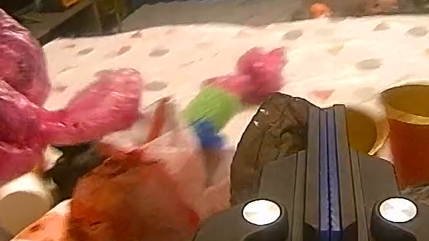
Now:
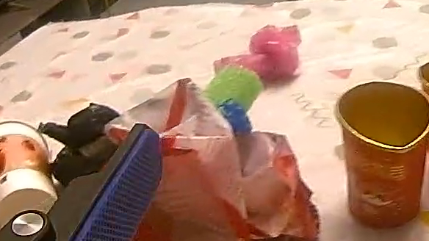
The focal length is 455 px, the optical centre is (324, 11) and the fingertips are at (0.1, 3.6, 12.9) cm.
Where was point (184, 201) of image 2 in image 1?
[154, 206]
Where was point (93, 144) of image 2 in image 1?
[84, 154]
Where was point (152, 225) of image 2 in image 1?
[128, 227]
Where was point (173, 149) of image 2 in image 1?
[144, 161]
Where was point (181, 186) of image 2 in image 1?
[152, 193]
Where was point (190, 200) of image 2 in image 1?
[159, 206]
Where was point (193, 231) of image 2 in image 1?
[161, 233]
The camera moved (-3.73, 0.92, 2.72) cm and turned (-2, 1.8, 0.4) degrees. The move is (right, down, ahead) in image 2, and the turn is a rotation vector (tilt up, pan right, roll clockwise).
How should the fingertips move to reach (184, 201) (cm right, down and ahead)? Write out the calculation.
In image 1: (154, 206)
Lens distortion: too large to triangulate
Depth ~ 22.7 cm
Right of the camera ~ -7.7 cm
Down from the camera ~ 10.4 cm
Offset = (right, down, depth) - fingertips = (-7.7, 10.4, 22.7) - (0.1, 3.6, 12.9) = (-7.8, 6.8, 9.8) cm
Between the fingers? no
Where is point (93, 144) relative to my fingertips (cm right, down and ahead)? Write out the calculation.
In image 1: (84, 154)
Lens distortion: too large to triangulate
Depth ~ 29.6 cm
Right of the camera ~ -17.1 cm
Down from the camera ~ 9.8 cm
Offset = (right, down, depth) - fingertips = (-17.1, 9.8, 29.6) - (0.1, 3.6, 12.9) = (-17.2, 6.2, 16.7) cm
Between the fingers? no
